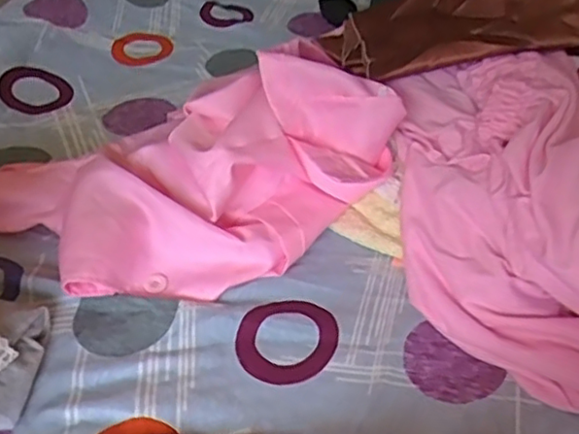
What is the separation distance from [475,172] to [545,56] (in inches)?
5.60

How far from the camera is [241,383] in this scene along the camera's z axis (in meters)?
0.550

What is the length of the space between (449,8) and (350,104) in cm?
18.6

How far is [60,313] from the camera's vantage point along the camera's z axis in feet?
1.946

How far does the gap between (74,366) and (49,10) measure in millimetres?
596

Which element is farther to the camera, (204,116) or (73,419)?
(204,116)

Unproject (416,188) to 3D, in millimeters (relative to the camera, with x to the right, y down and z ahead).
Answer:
(125, -28, 631)

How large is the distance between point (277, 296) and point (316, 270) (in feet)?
0.169

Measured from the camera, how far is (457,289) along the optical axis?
576 mm

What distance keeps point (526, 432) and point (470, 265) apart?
5.75 inches

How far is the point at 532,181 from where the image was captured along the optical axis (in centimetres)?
53.5

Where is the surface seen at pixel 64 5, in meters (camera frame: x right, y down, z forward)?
(-0.331, -0.312, 0.952)

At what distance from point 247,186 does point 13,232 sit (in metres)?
0.241

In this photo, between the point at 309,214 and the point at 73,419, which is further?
the point at 309,214

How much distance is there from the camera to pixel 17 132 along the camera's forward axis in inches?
31.22

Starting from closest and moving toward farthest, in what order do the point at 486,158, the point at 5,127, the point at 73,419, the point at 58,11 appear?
the point at 73,419
the point at 486,158
the point at 5,127
the point at 58,11

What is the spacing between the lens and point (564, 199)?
19.99 inches

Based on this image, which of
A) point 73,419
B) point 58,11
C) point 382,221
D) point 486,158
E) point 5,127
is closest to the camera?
point 73,419

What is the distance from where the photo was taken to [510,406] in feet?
1.775

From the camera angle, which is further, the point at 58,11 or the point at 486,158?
the point at 58,11

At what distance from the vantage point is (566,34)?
2.138ft

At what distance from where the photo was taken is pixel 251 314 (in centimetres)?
60.3

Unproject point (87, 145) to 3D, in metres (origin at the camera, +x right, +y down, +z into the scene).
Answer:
(-0.246, -0.088, 0.787)
